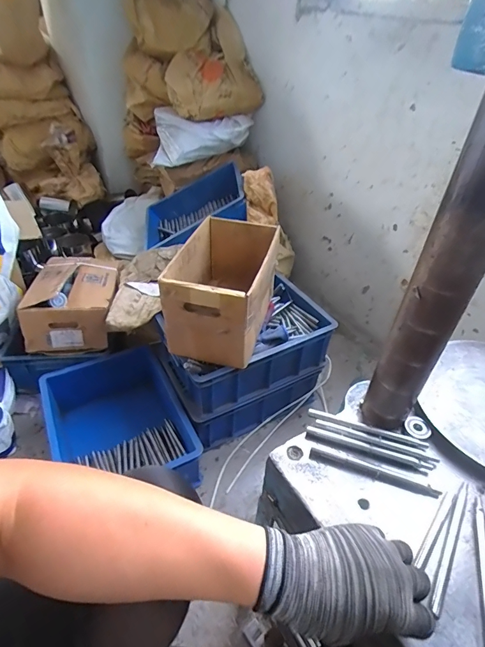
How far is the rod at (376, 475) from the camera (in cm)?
47.8
